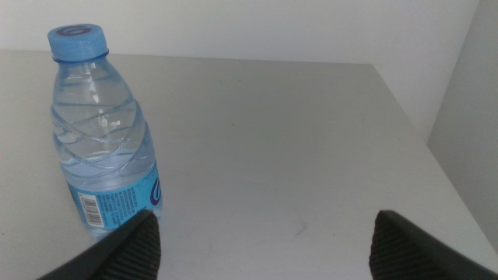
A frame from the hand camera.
Operator: Calculate the gripper-frame translation, excluding approach, that aligns the gripper with the blue cap.
Options: left: 106 mm, then down: 54 mm | right: 106 mm, then up: 54 mm | left: 106 mm, then up: 54 mm | right: 106 mm, then down: 54 mm
Robot: left: 106 mm, then up: 54 mm
Operator: Is the blue cap beyond where the jaws end up after a 60 mm advance along their pointing direction?
Options: No | Yes
Robot: Yes
